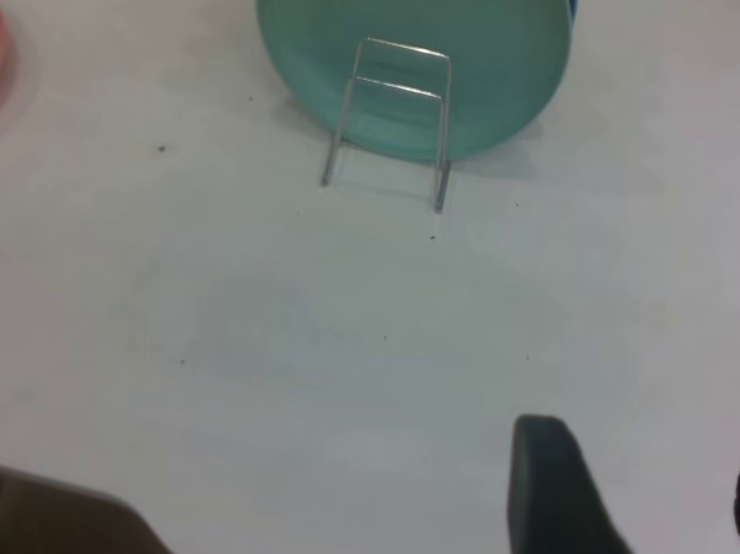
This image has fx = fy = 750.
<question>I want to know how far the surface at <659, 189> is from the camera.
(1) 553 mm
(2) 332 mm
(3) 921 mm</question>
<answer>1</answer>
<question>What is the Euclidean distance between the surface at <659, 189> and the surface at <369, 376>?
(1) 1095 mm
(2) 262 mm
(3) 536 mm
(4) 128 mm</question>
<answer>2</answer>
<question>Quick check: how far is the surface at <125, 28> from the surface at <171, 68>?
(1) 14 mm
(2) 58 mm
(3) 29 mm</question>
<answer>2</answer>
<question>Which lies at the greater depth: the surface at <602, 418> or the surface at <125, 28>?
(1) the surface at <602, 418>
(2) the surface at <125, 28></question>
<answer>2</answer>
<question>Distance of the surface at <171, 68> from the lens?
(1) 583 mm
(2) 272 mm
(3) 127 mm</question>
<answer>1</answer>
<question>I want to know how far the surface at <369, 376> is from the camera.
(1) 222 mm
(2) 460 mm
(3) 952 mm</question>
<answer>2</answer>
